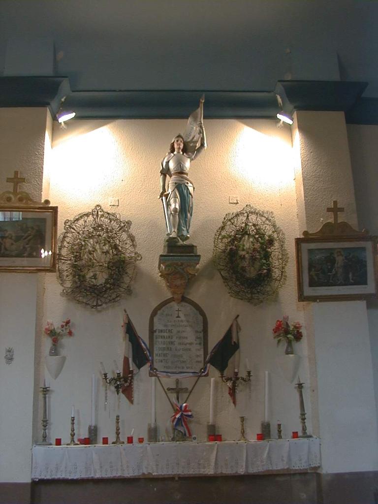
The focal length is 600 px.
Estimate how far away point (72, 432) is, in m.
5.562
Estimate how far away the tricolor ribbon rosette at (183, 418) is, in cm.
562.1
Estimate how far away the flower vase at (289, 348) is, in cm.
587.9
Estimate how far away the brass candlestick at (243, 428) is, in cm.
567.2
